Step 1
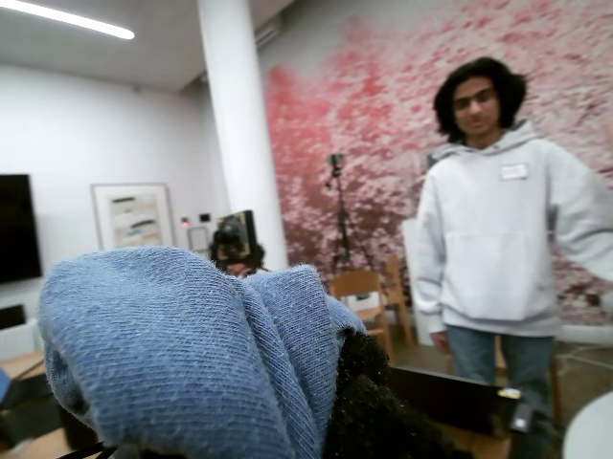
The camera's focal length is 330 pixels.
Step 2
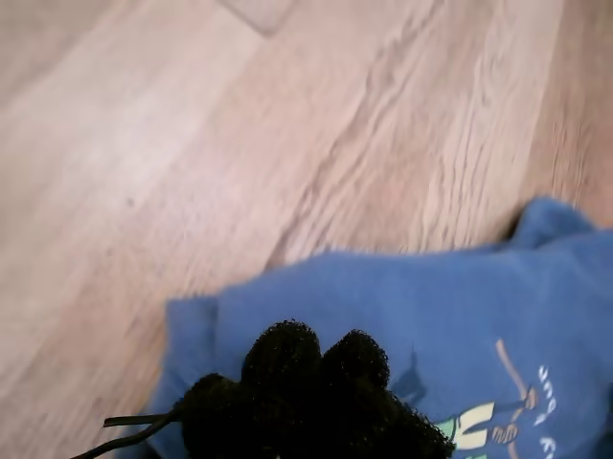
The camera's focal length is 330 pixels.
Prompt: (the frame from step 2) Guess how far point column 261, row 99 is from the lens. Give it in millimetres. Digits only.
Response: 186

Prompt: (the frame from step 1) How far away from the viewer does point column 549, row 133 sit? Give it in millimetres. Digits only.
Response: 2247

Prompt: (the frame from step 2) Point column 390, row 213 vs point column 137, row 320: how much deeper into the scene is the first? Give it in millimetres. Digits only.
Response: 59

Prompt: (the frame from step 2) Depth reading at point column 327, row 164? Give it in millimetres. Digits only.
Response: 194

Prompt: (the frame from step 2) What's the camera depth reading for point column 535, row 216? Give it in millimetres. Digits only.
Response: 233

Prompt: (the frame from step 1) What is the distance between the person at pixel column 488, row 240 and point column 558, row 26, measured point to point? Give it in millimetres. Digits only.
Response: 2106

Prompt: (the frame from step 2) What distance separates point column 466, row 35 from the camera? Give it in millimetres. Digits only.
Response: 262

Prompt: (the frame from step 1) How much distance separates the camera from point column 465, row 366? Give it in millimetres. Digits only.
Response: 1096

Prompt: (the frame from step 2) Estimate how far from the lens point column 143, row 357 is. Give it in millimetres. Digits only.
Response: 144

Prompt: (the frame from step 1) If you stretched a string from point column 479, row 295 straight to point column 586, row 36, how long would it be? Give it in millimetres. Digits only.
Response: 2180

